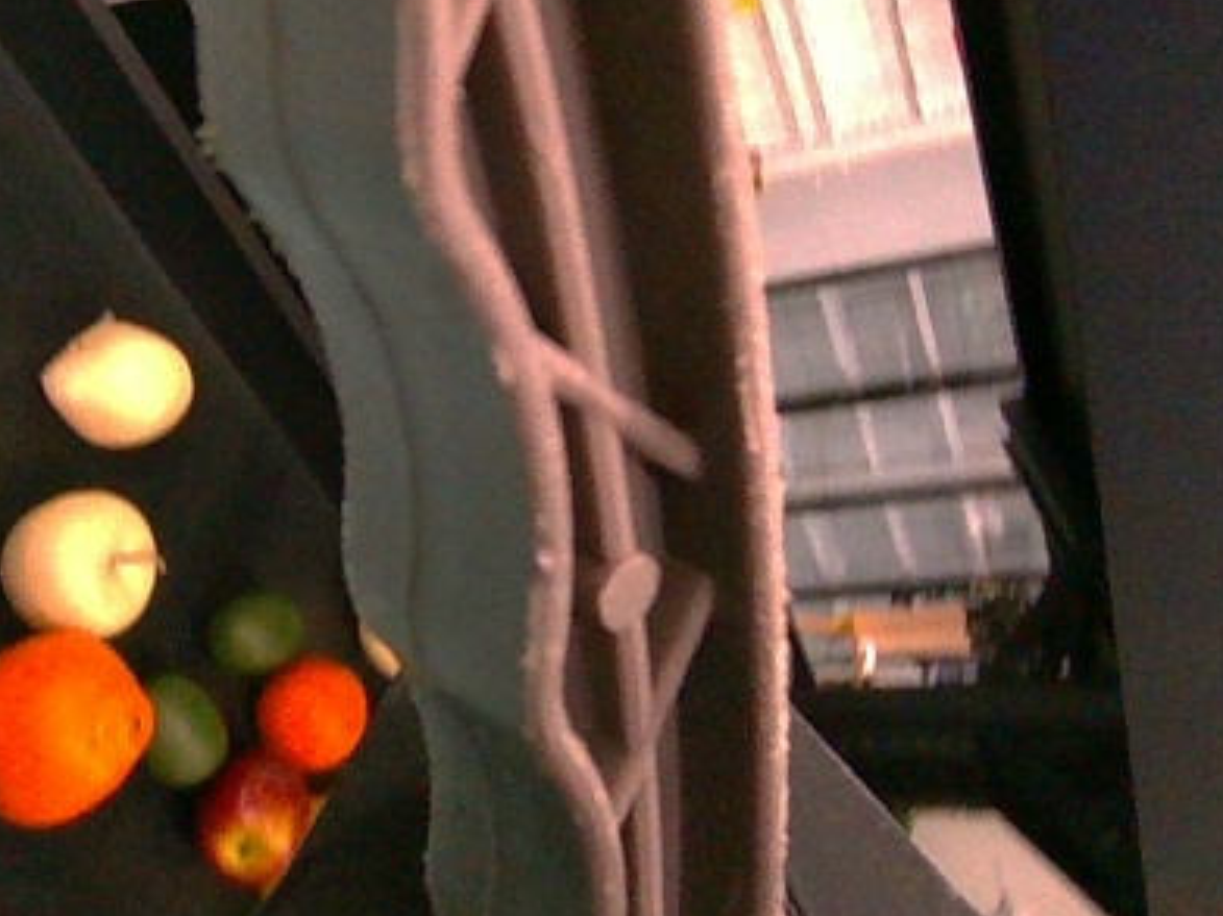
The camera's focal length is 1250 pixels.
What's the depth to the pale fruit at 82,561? 69 cm.
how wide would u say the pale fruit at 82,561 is I'd say 8 cm.
